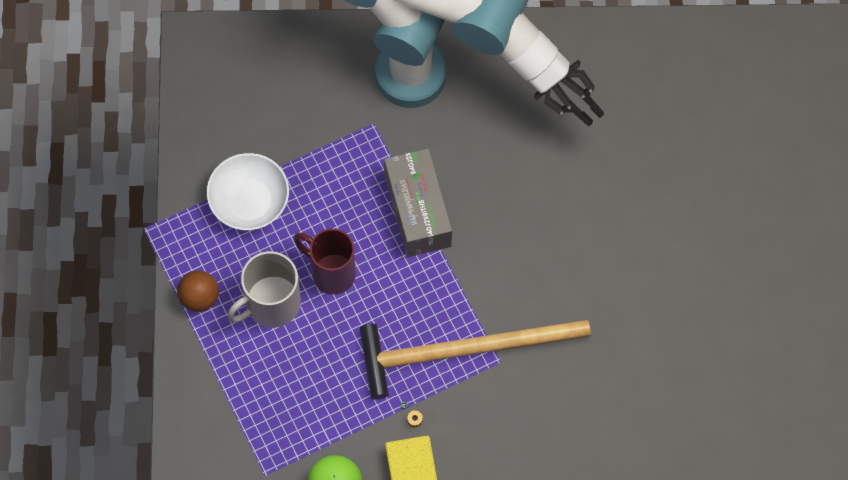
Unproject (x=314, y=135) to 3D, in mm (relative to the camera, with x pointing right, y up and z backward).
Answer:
(-169, 161, -3570)

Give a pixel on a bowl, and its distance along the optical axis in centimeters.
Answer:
(247, 191), 353.3 centimeters

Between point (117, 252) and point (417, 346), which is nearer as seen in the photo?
point (417, 346)

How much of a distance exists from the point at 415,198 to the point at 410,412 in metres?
0.32

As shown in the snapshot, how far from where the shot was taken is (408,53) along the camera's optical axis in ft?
11.18

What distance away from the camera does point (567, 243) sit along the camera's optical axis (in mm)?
3515

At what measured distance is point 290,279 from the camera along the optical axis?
346.7cm

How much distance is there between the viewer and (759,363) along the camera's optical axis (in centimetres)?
345.4

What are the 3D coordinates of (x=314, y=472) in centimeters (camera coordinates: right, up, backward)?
(-15.7, -33.4, -332.7)

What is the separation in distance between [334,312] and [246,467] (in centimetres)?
27.0

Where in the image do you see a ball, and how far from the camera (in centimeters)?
(198, 291), 341.8 centimeters

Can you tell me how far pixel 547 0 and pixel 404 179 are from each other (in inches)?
48.70

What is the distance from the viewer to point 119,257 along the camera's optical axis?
4.42 meters

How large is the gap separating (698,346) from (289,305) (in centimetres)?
61.5

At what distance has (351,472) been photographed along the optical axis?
130.84 inches

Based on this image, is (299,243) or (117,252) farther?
(117,252)

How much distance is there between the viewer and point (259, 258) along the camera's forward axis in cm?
339.7

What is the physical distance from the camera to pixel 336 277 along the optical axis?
3.41 metres
